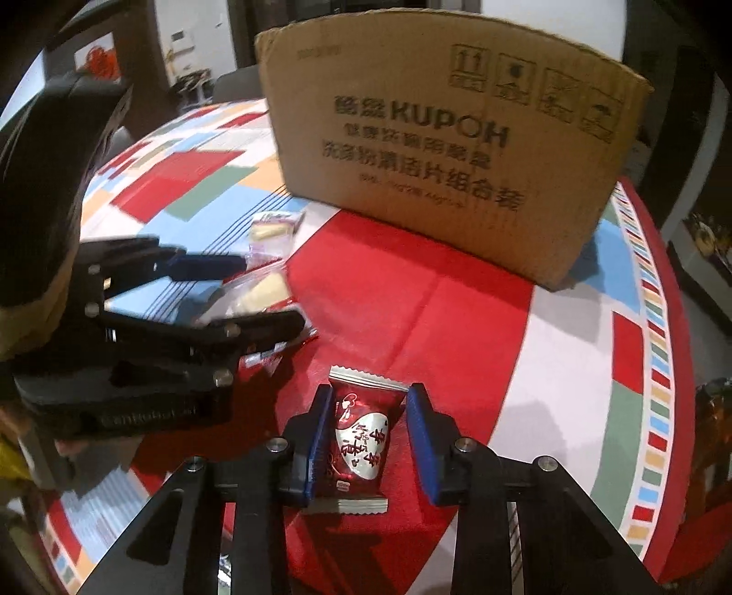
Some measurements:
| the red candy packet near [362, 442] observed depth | 0.10 m |
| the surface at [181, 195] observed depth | 0.27 m |
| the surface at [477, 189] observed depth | 0.14 m |
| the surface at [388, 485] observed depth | 0.11 m |
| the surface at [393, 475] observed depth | 0.11 m |
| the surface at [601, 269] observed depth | 0.18 m |
